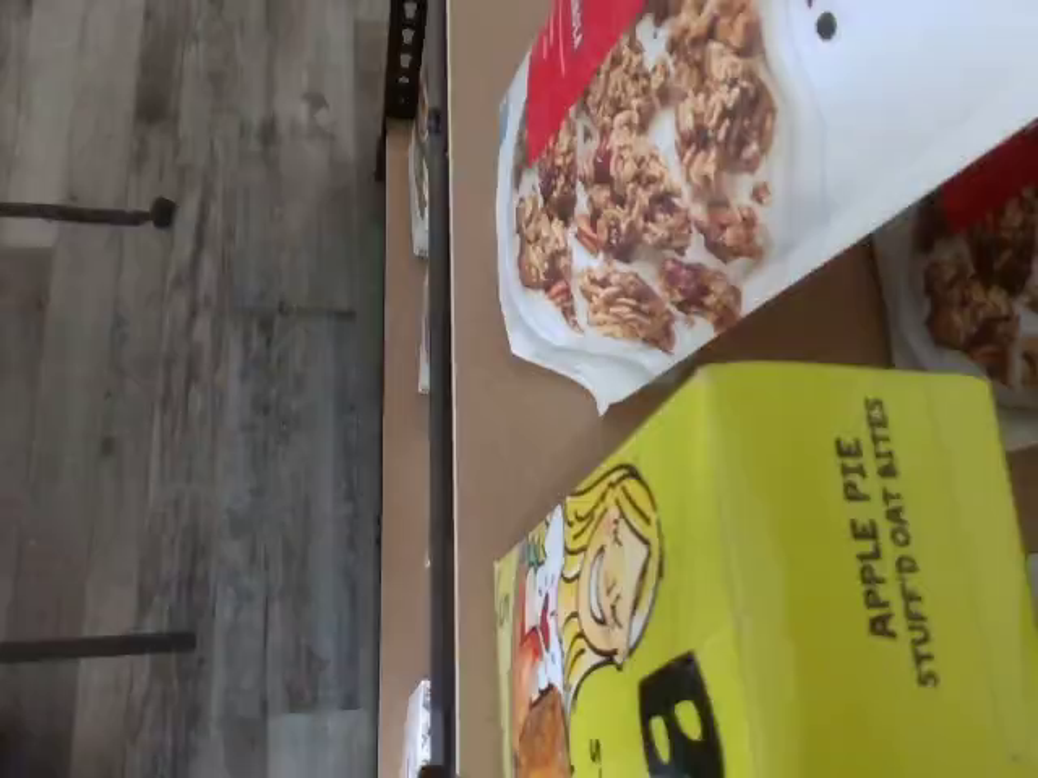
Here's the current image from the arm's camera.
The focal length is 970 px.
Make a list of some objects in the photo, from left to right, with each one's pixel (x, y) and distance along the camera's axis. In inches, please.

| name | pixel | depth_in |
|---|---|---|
| white granola bag | [669, 169] | 8.6 |
| yellow snack box | [787, 571] | 5.3 |
| white granola bag | [957, 268] | 11.7 |

